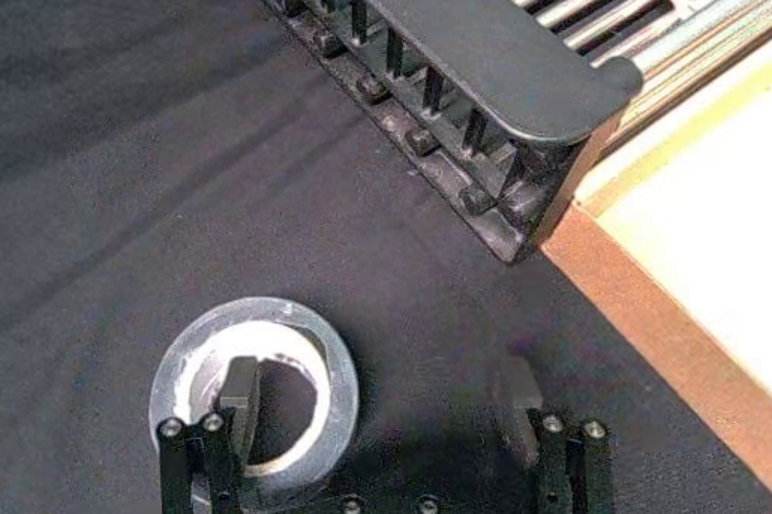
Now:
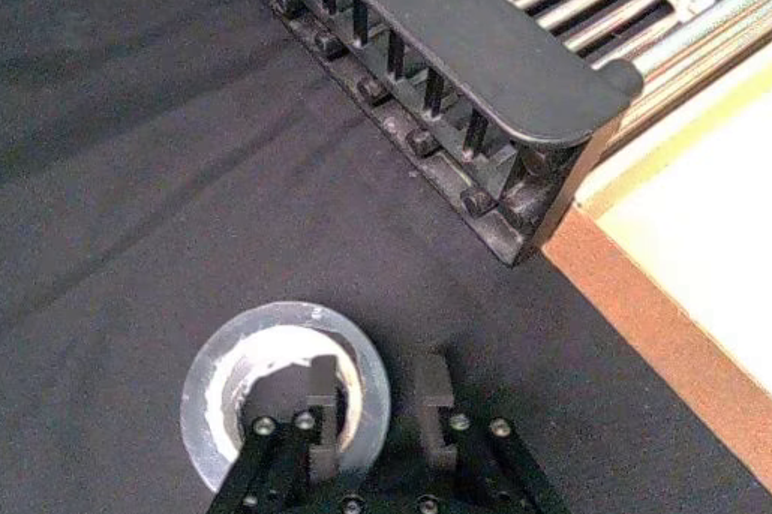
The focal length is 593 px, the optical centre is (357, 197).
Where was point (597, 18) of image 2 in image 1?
[596, 16]
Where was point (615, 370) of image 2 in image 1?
[614, 369]
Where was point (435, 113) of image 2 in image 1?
[434, 111]
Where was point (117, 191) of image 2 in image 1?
[115, 189]
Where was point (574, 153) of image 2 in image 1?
[574, 151]
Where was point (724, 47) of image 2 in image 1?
[724, 44]
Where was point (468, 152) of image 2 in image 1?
[467, 150]
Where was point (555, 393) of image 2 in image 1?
[554, 392]
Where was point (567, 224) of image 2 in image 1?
[566, 222]
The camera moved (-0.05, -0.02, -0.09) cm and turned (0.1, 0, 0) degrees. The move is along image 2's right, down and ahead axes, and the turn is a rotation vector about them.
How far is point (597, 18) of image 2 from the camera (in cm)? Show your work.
In image 1: (596, 16)
Lens distortion: small
With the camera's turn undone = (596, 16) rotated by (-0.1, 0, 0) degrees = (596, 17)
Shift in x = 596 - 597 = -1 px, too small to triangulate
Depth by eye: about 26.2 cm
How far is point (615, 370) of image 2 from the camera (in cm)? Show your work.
In image 1: (614, 369)
Lens distortion: small
With the camera's turn undone = (614, 369) rotated by (-0.1, 0, 0) degrees = (614, 370)
Shift in x = 614 - 615 = -1 px, too small to triangulate
Depth by eye: about 19.0 cm
